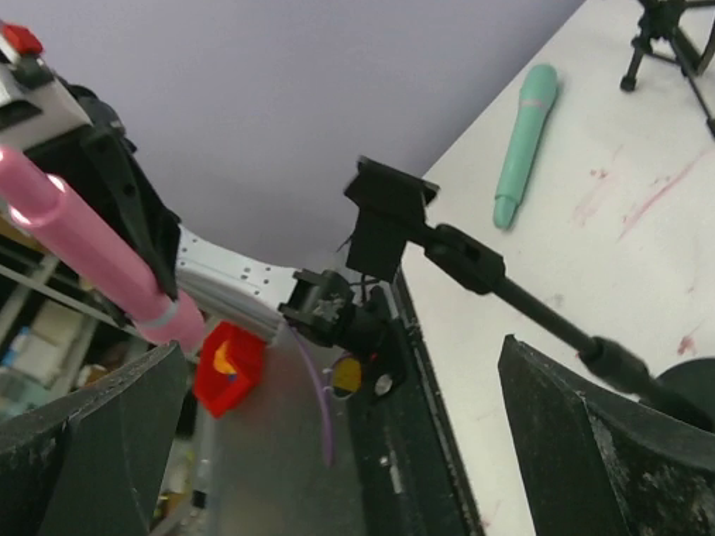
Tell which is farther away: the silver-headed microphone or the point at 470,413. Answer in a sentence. I can't see the silver-headed microphone here.
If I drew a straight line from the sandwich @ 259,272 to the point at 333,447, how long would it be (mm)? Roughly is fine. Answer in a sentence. I can't spot any sandwich.
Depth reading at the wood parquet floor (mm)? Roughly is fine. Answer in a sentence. I can't spot any wood parquet floor.
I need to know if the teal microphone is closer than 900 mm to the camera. yes
